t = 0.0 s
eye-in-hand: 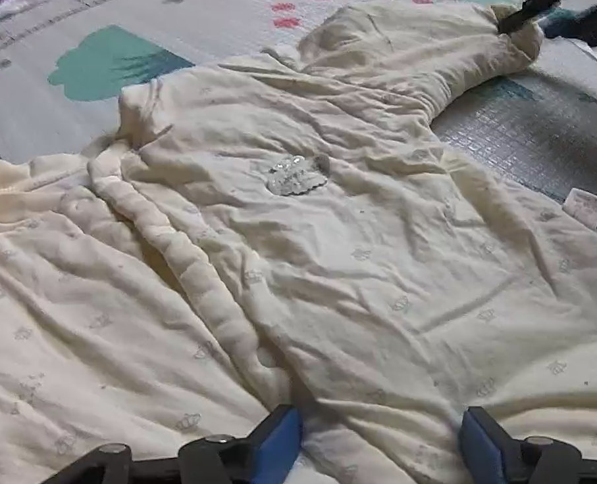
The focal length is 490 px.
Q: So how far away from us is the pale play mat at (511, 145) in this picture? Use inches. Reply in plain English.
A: Close to 10.9 inches.
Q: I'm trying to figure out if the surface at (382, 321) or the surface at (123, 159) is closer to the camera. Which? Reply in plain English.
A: Should be the surface at (382, 321).
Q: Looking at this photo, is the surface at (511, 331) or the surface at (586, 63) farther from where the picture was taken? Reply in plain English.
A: Probably the surface at (586, 63).
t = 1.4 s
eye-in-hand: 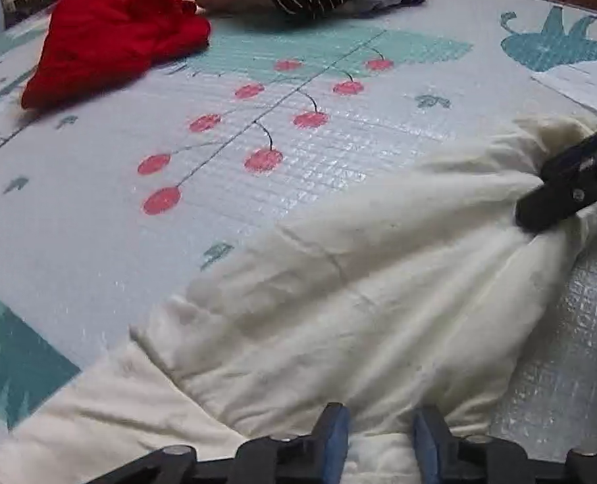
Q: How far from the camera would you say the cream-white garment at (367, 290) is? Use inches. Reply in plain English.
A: The cream-white garment at (367, 290) sits about 7.1 inches away.
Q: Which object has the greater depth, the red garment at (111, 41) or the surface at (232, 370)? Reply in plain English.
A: The red garment at (111, 41) sits farther back.
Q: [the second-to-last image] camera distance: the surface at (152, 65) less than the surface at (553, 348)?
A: No
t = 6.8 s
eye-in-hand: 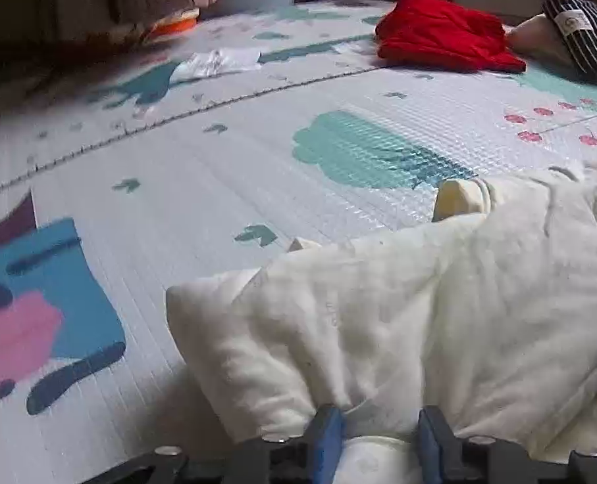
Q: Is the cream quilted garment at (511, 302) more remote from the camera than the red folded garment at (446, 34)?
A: No
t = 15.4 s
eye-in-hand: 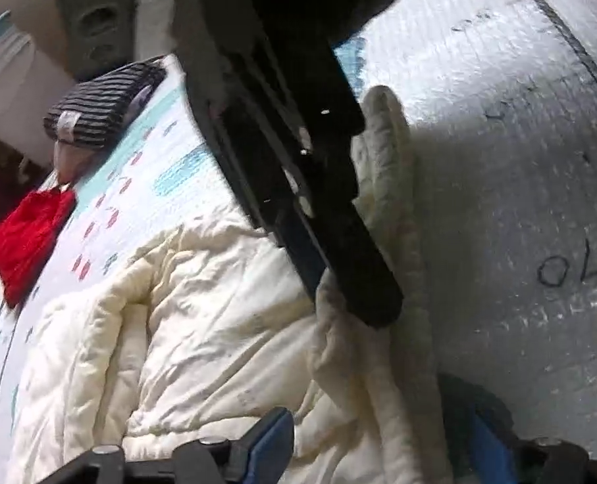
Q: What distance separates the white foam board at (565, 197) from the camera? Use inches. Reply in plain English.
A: Depth: 6.3 inches.
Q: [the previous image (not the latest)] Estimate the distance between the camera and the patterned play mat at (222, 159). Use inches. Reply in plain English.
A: The patterned play mat at (222, 159) sits about 15.5 inches away.
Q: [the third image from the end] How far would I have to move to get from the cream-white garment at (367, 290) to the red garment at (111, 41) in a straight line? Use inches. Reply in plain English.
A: About 16.4 inches.
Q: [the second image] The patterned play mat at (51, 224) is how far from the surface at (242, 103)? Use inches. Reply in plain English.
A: Just about 6.8 inches.
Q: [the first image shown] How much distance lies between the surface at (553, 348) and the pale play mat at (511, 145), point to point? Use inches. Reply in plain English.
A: Around 6.5 inches.
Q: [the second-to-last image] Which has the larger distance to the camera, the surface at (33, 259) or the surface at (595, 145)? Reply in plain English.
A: the surface at (595, 145)
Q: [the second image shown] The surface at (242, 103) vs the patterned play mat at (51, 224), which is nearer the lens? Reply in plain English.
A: I'd say the patterned play mat at (51, 224).
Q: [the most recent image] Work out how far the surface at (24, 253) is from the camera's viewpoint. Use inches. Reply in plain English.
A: 25.9 inches.
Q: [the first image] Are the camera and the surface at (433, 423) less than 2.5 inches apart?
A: No
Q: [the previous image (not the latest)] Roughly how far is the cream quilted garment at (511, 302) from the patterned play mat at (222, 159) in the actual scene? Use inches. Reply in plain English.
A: ~11.0 inches
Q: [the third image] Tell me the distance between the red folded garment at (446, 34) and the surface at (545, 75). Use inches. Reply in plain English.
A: It comes to 5.9 inches.
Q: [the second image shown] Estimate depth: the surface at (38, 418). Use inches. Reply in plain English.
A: Its depth is about 6.8 inches.
